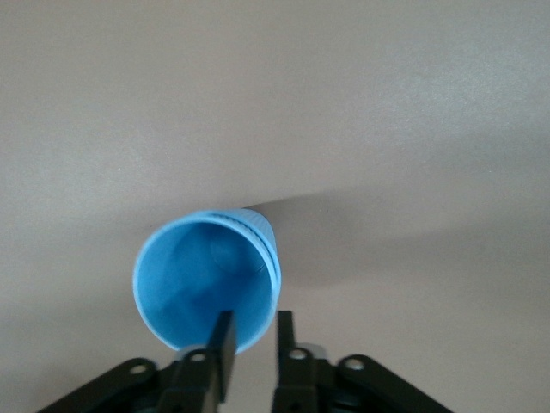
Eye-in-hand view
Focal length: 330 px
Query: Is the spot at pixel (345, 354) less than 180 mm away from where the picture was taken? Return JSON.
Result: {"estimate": false}
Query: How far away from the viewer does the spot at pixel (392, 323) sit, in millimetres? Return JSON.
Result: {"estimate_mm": 307}
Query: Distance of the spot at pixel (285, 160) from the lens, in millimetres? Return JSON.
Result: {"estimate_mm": 294}
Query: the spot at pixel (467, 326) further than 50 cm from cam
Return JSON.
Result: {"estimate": false}
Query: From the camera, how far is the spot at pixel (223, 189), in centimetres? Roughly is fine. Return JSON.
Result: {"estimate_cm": 30}
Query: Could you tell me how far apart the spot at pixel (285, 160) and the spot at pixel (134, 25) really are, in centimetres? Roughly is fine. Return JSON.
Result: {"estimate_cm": 18}
